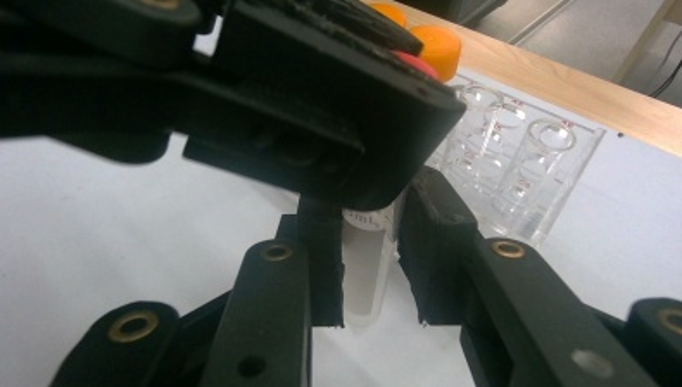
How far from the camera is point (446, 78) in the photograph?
0.418ft

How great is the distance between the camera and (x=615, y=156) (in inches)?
10.33

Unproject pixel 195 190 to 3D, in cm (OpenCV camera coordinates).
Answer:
(-9.4, -0.2, 24.3)

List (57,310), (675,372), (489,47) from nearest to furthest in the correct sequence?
1. (675,372)
2. (57,310)
3. (489,47)

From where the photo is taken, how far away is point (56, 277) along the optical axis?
0.204 m

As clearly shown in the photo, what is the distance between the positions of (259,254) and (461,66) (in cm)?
35.5

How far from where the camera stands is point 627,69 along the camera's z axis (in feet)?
4.188

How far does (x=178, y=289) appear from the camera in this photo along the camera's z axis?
200 millimetres

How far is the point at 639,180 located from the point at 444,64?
209 millimetres

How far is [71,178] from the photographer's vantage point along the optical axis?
24.8 cm

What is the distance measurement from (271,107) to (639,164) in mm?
297

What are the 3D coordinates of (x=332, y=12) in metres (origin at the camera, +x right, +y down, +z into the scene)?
(-0.002, -0.033, 0.068)

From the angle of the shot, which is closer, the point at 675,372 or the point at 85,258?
the point at 675,372

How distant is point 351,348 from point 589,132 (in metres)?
0.151

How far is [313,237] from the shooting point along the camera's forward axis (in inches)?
2.92

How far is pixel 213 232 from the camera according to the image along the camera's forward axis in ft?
0.733

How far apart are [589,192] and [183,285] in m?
0.255

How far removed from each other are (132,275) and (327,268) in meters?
0.173

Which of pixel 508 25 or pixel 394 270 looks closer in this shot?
pixel 394 270

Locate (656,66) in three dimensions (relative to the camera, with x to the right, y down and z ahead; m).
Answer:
(1.329, -0.534, 1.566)

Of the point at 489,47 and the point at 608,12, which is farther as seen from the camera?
the point at 608,12

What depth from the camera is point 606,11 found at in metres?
1.913

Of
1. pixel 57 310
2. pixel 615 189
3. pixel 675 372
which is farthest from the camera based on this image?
pixel 615 189
